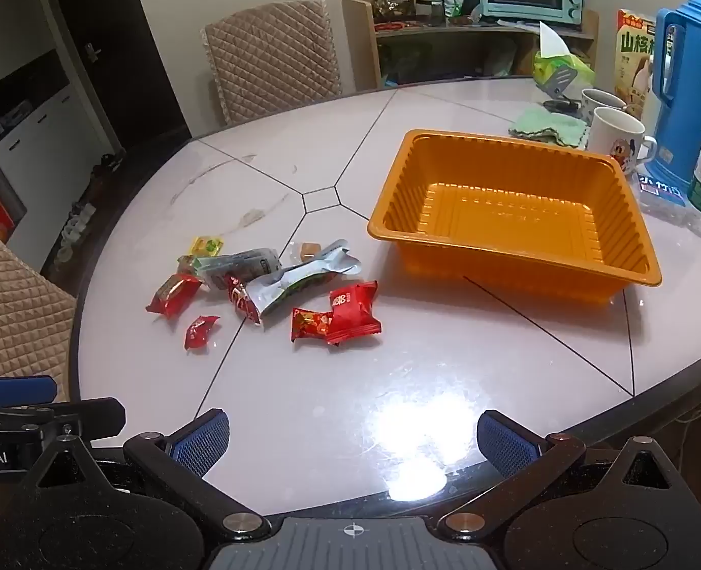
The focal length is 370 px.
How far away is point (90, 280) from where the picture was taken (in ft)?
1.551

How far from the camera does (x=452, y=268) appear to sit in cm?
35.5

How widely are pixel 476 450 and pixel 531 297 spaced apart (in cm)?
16.1

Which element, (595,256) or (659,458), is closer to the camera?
(659,458)

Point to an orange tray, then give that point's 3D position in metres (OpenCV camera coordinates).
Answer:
[516,209], at (0.198, -0.093, 0.418)

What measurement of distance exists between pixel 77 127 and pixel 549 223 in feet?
10.333

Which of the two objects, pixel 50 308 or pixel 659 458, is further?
pixel 50 308

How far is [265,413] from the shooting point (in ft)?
0.988

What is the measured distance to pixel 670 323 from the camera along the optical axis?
0.942 feet

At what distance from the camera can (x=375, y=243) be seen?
1.360 feet

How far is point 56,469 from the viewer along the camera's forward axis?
0.060 m

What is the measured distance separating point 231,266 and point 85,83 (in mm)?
3157

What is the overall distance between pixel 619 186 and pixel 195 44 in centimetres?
149.0

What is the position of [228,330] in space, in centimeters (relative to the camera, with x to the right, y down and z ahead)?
(-12.2, 4.4, 36.6)

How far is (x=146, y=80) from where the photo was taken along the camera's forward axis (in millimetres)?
2346

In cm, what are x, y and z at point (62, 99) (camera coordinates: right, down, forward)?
(-211.3, -144.2, 195.0)

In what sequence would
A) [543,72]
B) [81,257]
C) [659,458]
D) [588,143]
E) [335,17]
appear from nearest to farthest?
[659,458]
[588,143]
[543,72]
[335,17]
[81,257]

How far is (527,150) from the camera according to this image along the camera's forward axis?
1.324ft

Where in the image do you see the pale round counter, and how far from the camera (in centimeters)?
(455, 377), 29.7 centimeters

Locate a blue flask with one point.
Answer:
(694, 82)
